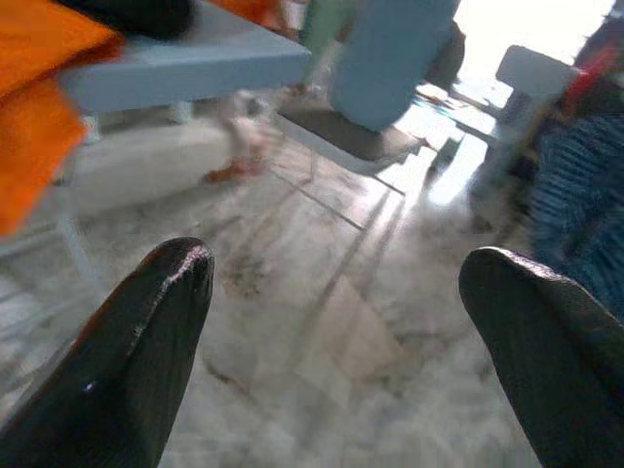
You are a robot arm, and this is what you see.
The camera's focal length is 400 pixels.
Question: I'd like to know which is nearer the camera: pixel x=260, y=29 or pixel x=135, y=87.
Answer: pixel x=135, y=87

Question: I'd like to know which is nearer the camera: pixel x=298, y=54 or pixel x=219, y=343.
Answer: pixel x=298, y=54

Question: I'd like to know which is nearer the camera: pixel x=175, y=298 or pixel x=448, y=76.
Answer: pixel x=175, y=298

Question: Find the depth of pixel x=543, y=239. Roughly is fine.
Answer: 82 cm

